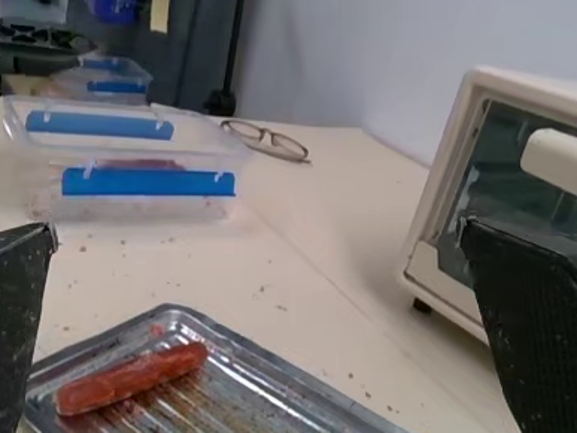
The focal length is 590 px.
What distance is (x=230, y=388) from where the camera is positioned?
313 millimetres

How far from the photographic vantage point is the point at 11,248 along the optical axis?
0.266ft

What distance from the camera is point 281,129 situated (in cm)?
88.0

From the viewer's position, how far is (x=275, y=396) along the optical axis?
31.8 centimetres

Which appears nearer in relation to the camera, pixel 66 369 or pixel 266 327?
pixel 66 369

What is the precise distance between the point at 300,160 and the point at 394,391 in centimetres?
45.4

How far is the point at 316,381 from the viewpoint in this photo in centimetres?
33.1

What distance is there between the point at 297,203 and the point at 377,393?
0.973 feet

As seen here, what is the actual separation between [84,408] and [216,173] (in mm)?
250

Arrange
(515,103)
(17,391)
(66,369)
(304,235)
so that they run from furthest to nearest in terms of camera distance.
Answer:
(304,235) > (515,103) > (66,369) > (17,391)

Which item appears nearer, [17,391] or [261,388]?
[17,391]

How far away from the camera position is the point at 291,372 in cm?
33.3

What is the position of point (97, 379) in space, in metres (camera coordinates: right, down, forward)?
(-0.090, 0.077, 0.271)

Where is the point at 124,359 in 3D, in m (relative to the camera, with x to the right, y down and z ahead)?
(-0.087, 0.076, 0.306)

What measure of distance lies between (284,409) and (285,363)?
0.034 m

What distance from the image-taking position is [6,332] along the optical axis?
77 millimetres

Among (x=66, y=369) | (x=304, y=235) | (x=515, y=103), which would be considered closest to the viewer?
(x=66, y=369)

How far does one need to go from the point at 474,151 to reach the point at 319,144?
47.6cm

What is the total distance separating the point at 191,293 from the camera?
0.407 metres

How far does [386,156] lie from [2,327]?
2.745 ft

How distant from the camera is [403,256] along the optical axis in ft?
1.410

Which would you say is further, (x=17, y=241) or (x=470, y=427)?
(x=470, y=427)

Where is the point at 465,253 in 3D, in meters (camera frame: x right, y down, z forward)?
(0.031, 0.006, 0.106)
